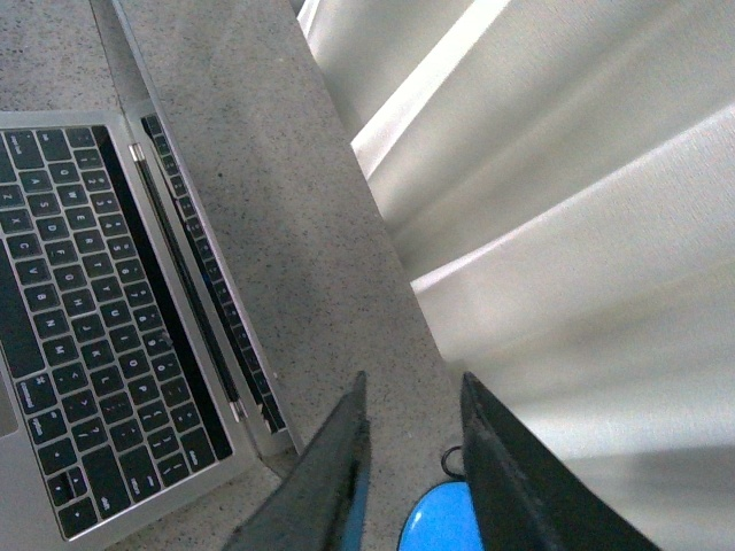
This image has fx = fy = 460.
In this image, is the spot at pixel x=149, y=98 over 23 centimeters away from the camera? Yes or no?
Yes
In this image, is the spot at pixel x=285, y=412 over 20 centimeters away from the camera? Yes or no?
Yes
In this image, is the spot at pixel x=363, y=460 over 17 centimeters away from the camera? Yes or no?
No
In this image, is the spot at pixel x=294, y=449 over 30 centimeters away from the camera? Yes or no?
Yes
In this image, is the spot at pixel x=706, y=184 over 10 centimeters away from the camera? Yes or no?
Yes
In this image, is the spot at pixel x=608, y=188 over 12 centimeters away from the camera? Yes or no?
Yes
